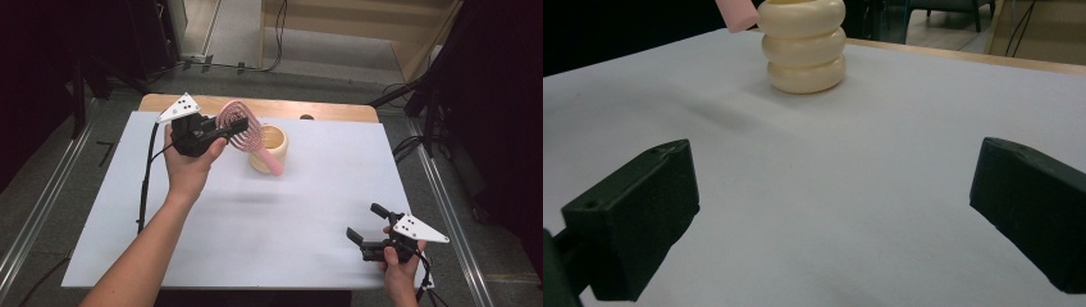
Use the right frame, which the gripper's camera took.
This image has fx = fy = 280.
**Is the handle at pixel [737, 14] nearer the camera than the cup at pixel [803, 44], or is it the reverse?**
Should be the handle.

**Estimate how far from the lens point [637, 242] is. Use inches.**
Point [637, 242] sits about 2.5 inches away.

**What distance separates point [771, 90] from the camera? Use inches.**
Depth: 14.1 inches.

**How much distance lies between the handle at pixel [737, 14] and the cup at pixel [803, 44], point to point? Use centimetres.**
Around 8.1 centimetres.

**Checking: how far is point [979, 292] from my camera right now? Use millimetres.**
I'd say 135 millimetres.

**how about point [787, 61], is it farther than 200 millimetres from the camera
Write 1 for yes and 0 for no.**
1

